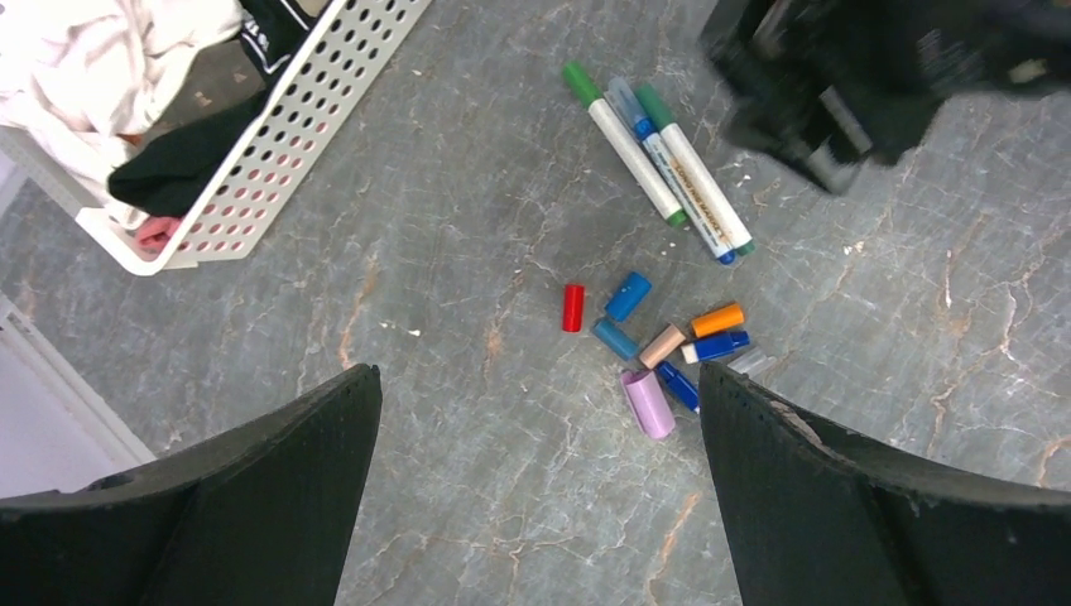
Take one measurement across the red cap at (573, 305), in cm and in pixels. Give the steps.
True size ≈ 3.0 cm
Opposite edges: (571, 331), (575, 284)
Apparent size = √((575 - 571)² + (331 - 284)²) = 47 px
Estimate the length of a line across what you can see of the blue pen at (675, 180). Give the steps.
True size ≈ 13.5 cm
Opposite edges: (610, 81), (729, 262)
Apparent size = √((729 - 610)² + (262 - 81)²) = 217 px
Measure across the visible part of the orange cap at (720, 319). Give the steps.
True size ≈ 3.1 cm
Opposite edges: (694, 329), (743, 311)
Apparent size = √((743 - 694)² + (329 - 311)²) = 52 px
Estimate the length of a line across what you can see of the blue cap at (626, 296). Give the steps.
True size ≈ 3.2 cm
Opposite edges: (610, 317), (643, 277)
Apparent size = √((643 - 610)² + (317 - 277)²) = 52 px
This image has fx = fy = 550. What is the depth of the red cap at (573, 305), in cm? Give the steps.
Distance from the camera = focal length · true size / apparent size = 550 · 3.0 / 47 = 35.1 cm
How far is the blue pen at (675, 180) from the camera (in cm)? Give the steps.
Distance from the camera = focal length · true size / apparent size = 550 · 13.5 / 217 = 34.2 cm
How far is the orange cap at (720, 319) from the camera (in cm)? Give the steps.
Distance from the camera = focal length · true size / apparent size = 550 · 3.1 / 52 = 32.8 cm
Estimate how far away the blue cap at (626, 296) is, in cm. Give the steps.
Distance from the camera = focal length · true size / apparent size = 550 · 3.2 / 52 = 33.8 cm
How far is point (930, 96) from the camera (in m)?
0.168
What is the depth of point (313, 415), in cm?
10.5
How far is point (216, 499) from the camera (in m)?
0.074
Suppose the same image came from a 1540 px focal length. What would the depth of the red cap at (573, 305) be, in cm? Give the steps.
Distance from the camera = focal length · true size / apparent size = 1540 · 3.0 / 47 = 98.3 cm
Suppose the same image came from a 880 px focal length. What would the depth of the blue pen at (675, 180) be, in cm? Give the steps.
Distance from the camera = focal length · true size / apparent size = 880 · 13.5 / 217 = 54.7 cm
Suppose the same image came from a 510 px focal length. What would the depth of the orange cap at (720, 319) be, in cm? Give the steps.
Distance from the camera = focal length · true size / apparent size = 510 · 3.1 / 52 = 30.4 cm
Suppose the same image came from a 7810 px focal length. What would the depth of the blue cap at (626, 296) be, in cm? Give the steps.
Distance from the camera = focal length · true size / apparent size = 7810 · 3.2 / 52 = 480.6 cm
